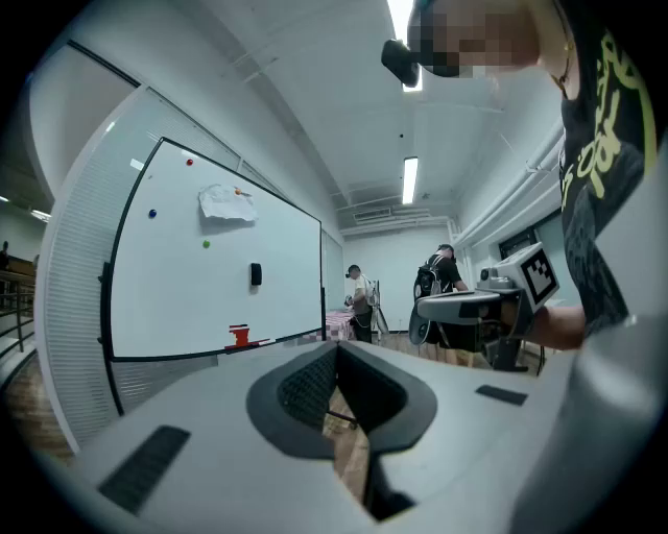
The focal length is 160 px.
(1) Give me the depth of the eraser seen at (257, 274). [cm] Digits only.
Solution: 72
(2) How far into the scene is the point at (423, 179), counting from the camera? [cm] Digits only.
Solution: 328
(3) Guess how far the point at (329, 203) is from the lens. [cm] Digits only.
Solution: 416
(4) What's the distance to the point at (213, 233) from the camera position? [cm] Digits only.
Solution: 59
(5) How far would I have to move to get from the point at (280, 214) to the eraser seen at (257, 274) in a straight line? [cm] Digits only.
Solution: 45
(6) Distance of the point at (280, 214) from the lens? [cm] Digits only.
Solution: 96
